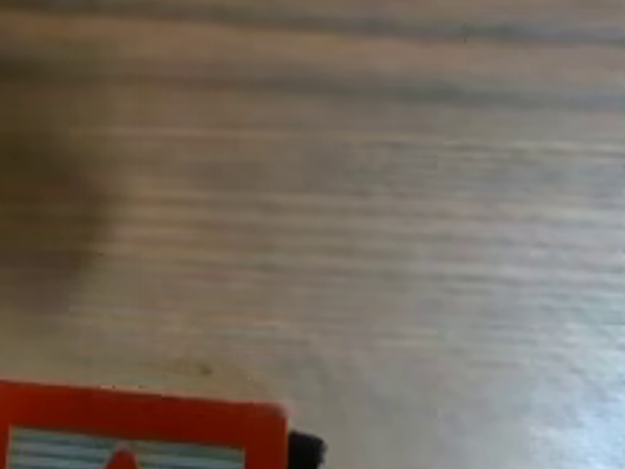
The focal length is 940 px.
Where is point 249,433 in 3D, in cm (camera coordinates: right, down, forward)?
(-0.6, 1.8, 8.9)

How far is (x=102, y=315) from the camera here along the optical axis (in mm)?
134

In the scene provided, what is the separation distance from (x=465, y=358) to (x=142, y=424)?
67mm

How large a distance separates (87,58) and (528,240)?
6.4 cm

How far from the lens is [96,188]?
0.416 ft

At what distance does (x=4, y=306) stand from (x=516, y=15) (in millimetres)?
79

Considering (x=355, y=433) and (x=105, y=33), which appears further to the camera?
(x=355, y=433)

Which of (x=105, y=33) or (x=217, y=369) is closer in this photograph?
(x=105, y=33)

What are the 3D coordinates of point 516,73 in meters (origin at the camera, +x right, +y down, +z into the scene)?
(0.025, -0.021, 0.129)

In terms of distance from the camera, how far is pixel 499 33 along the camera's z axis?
127mm

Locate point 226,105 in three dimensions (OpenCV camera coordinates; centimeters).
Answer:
(-1.2, -1.7, 12.5)

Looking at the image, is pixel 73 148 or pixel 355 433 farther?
pixel 355 433

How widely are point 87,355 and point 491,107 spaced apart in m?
0.065

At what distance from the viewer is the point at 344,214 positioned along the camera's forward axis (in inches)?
5.24

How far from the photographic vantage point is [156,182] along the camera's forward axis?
0.419ft

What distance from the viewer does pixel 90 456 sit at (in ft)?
0.279

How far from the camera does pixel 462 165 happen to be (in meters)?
0.133

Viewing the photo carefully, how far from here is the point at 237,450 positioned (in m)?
0.088

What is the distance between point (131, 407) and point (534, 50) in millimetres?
72

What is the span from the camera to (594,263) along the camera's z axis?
14.0cm

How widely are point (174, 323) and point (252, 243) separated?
17 mm
